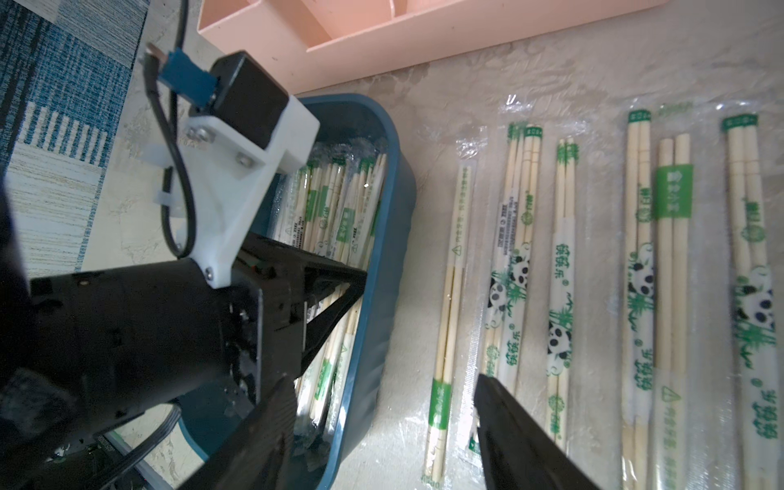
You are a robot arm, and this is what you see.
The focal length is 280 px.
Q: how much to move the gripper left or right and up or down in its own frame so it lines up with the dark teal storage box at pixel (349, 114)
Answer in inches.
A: left: 1.1 in, then up: 3.0 in
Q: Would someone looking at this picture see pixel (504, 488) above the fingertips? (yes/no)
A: no
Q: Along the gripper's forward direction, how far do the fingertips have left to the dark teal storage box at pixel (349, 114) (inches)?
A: about 5.9 in
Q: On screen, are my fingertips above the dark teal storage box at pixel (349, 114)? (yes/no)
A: no
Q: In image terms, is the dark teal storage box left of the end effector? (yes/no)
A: yes
